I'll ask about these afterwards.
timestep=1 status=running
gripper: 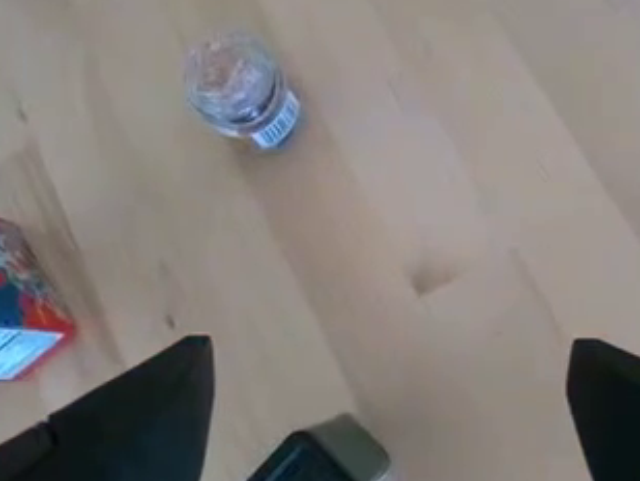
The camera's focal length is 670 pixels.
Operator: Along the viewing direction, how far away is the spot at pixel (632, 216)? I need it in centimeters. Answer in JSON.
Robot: {"value_cm": 28.7}
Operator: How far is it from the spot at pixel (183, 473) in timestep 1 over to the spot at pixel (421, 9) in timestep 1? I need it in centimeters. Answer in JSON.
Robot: {"value_cm": 28.5}
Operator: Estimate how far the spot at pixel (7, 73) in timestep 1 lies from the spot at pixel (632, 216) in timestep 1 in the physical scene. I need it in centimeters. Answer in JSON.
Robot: {"value_cm": 33.2}
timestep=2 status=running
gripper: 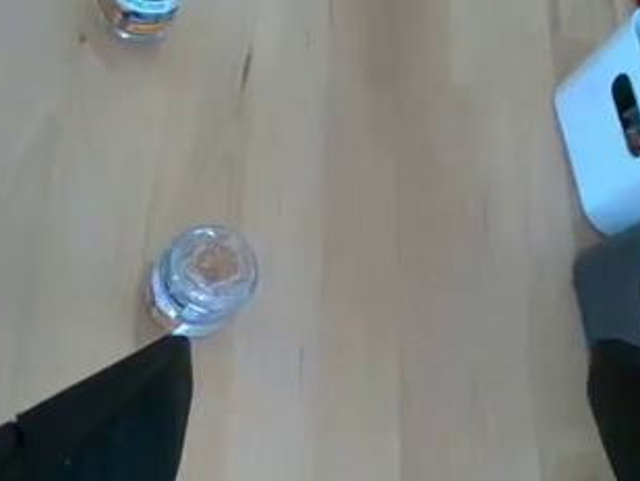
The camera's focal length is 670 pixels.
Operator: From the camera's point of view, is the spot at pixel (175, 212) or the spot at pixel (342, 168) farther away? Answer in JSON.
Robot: {"value": "spot at pixel (342, 168)"}
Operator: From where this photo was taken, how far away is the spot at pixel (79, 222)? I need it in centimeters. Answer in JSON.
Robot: {"value_cm": 31.7}
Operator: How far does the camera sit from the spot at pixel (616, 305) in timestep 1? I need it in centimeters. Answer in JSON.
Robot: {"value_cm": 28.2}
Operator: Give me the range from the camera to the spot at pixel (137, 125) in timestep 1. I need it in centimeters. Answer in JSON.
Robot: {"value_cm": 35.2}
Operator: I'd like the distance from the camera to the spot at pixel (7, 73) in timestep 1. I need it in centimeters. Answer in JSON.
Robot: {"value_cm": 37.7}
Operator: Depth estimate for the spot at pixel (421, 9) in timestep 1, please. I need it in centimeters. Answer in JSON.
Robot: {"value_cm": 32.8}
